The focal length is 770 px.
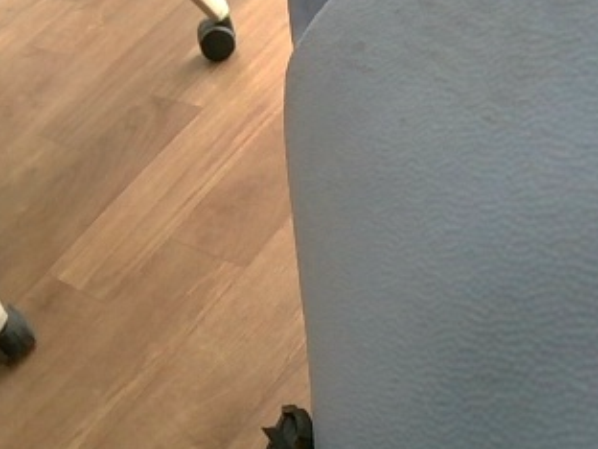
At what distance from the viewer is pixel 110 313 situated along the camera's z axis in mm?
825

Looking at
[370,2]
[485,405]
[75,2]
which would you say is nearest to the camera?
[485,405]

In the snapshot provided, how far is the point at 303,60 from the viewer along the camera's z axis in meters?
0.098

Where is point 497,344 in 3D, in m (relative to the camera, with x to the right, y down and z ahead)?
(0.017, 0.010, 0.066)

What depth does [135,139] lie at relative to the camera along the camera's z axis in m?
1.061

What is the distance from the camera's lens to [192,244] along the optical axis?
87.3 cm

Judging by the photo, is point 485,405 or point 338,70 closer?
point 485,405

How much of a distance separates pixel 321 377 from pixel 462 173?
28mm

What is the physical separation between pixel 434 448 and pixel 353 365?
1.3 cm

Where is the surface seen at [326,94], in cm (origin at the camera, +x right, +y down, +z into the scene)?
(0.3, -1.5, 9.1)

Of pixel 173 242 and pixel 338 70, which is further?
pixel 173 242

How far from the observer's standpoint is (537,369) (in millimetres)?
65

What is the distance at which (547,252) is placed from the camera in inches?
2.57

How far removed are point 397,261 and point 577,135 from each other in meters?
0.020

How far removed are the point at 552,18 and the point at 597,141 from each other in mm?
13

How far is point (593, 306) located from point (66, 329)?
0.820 metres

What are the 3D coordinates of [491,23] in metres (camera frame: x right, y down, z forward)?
(0.018, -0.019, 0.075)

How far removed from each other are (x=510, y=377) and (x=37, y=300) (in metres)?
0.868

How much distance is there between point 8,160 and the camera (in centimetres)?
110.5

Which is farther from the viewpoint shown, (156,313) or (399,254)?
(156,313)

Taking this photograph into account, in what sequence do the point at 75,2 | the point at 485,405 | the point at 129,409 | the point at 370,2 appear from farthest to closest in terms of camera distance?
the point at 75,2 → the point at 129,409 → the point at 370,2 → the point at 485,405

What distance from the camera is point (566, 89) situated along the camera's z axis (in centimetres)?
6.9

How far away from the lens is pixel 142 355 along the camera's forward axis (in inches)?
30.41
